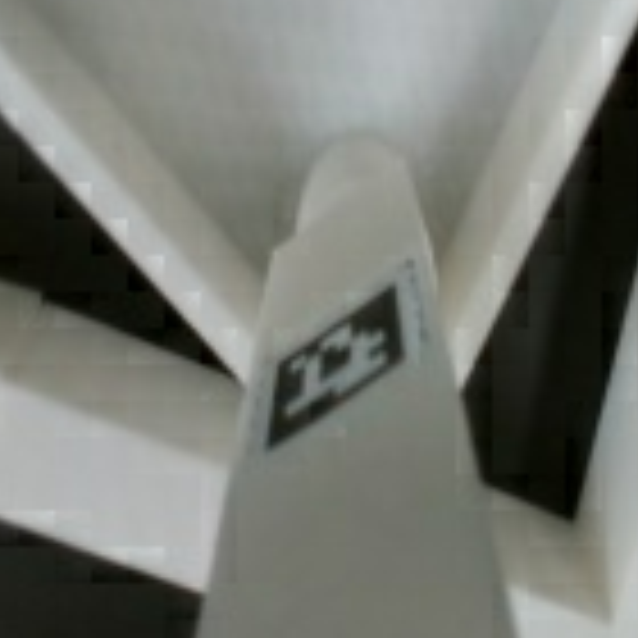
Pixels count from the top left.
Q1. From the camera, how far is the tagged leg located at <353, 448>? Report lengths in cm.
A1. 9.0 centimeters

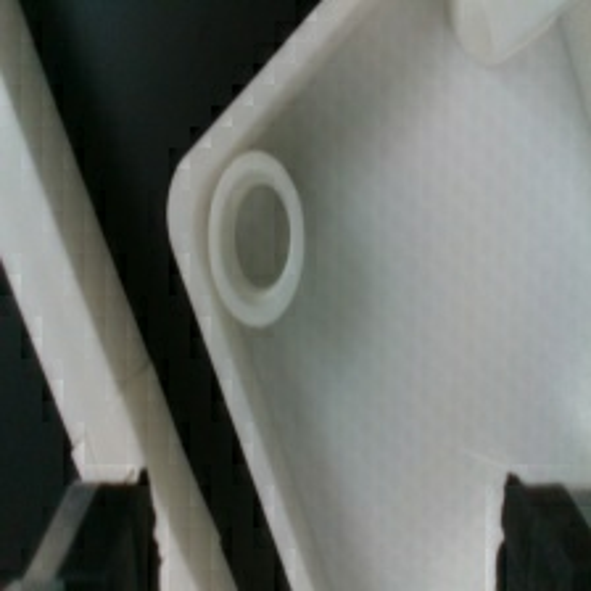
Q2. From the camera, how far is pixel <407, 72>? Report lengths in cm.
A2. 16.5 centimeters

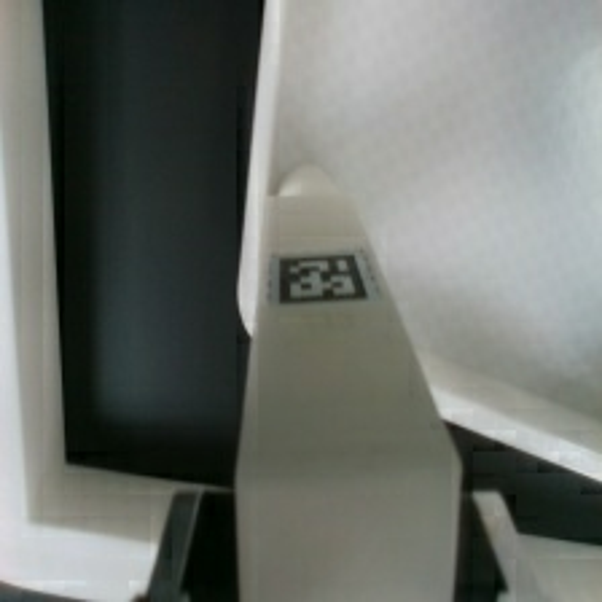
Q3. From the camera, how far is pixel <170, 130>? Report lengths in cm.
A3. 19.0 centimeters

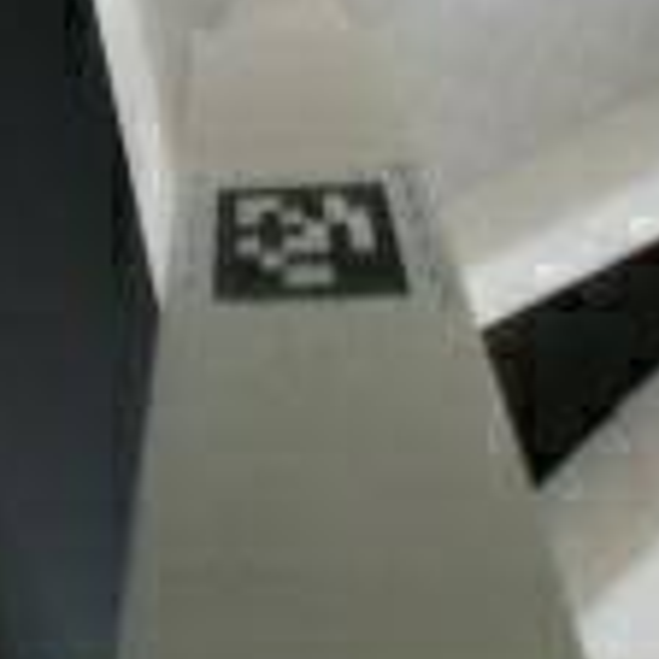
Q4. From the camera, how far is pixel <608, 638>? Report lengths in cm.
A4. 17.9 centimeters

